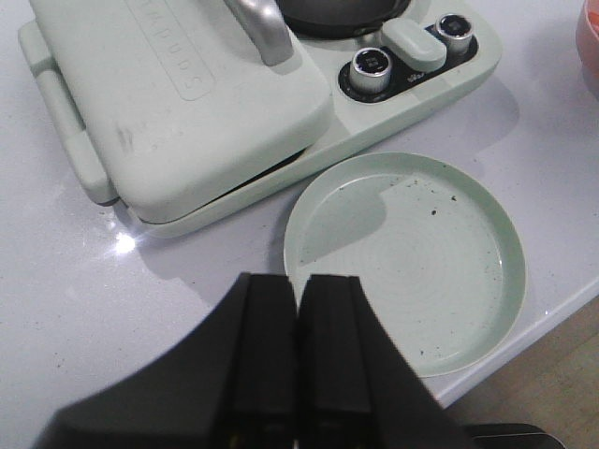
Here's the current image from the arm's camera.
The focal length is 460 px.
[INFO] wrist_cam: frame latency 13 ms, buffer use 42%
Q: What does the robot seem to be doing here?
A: Reaching toward a plate
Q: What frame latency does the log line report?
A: The log line reports a frame latency of 13 ms.
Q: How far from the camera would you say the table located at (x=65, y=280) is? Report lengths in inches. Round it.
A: 14 inches
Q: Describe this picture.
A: A dark gripper is over the edge of a pale green plate on a light table, next to a pale cooking appliance with knobs and a hinged lid.
